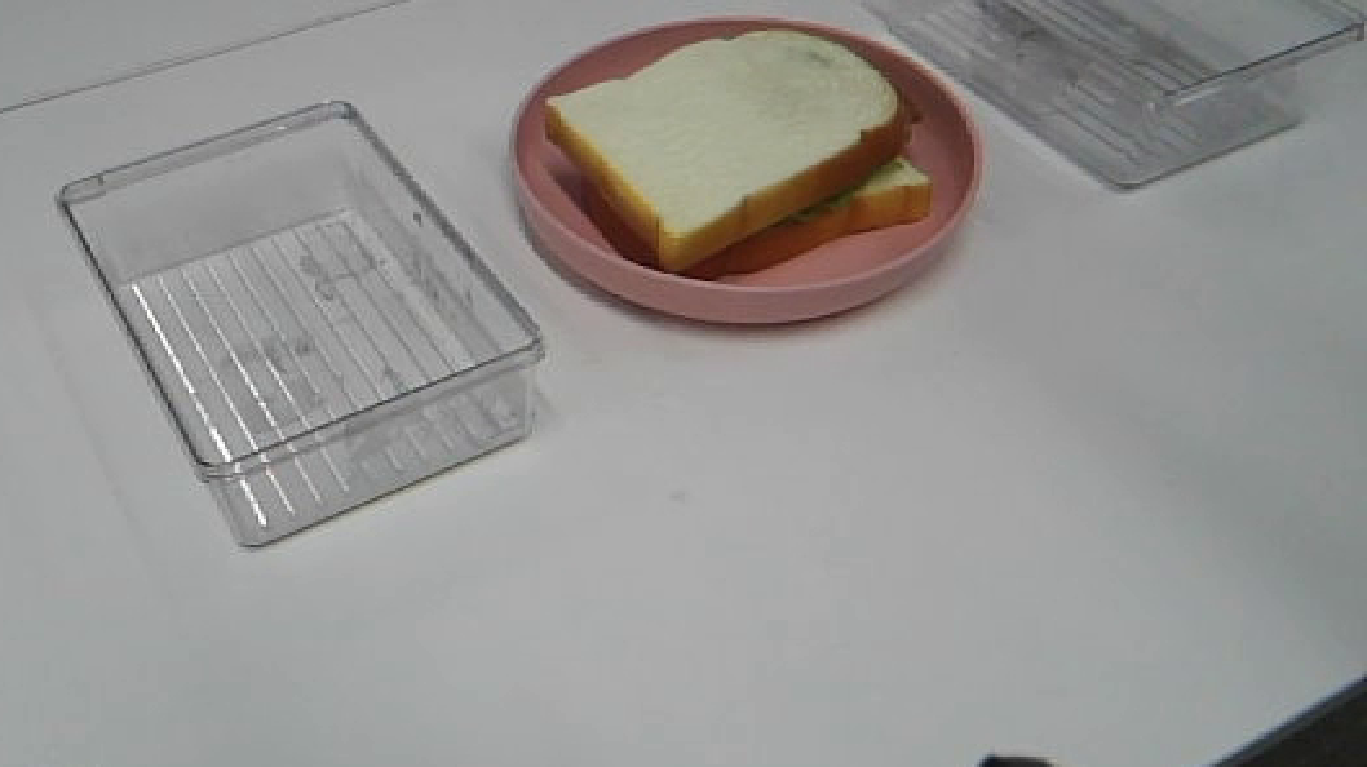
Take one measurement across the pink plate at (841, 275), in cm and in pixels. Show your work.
True size ≈ 20.4 cm
Edge pixels: (515, 170), (978, 170)
Size in the image = 978 - 515 = 463 px
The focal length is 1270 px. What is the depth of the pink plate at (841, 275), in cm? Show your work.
Distance from the camera = focal length * true size / size in the image = 1270 * 20.4 / 463 = 56.0 cm
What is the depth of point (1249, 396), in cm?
50.4
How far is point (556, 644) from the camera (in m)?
0.435
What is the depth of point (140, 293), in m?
0.563
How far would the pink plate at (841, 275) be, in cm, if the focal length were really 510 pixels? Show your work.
Distance from the camera = focal length * true size / size in the image = 510 * 20.4 / 463 = 22.5 cm
